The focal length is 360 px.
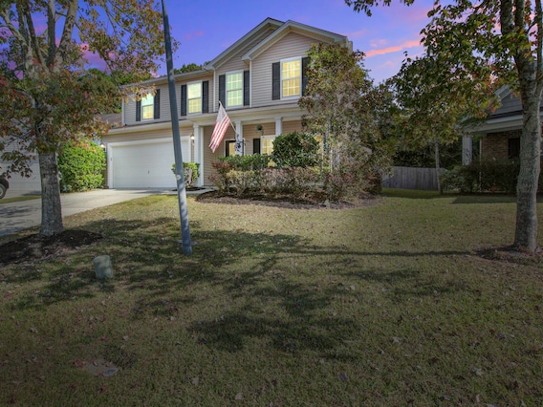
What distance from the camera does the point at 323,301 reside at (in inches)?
158

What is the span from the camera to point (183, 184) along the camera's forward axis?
238 inches

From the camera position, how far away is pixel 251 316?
3.73m

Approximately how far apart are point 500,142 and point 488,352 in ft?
52.8

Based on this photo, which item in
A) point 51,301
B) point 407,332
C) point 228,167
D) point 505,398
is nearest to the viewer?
point 505,398

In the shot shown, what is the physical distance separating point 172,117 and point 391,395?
17.3ft

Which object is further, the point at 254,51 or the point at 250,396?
the point at 254,51

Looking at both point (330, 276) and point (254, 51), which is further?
point (254, 51)

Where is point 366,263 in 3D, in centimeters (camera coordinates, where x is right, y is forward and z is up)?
(137, 525, -86)

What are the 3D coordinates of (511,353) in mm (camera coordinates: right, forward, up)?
(1943, 2984, -1219)

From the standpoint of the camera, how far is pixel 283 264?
210 inches

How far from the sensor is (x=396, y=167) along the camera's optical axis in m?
20.8

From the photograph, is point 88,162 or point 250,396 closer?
point 250,396

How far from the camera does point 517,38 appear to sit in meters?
4.52

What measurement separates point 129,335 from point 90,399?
0.91 metres

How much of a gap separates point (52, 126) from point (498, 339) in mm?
6245

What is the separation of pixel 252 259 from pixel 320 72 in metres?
7.98

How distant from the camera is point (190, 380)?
8.94ft

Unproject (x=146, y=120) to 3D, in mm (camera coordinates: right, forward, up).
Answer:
(-6916, 19643, 4581)

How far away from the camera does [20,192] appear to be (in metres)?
18.5

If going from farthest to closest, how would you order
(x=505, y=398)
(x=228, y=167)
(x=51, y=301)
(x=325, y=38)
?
1. (x=325, y=38)
2. (x=228, y=167)
3. (x=51, y=301)
4. (x=505, y=398)

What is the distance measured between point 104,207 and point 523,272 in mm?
10120

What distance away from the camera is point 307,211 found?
9590 millimetres
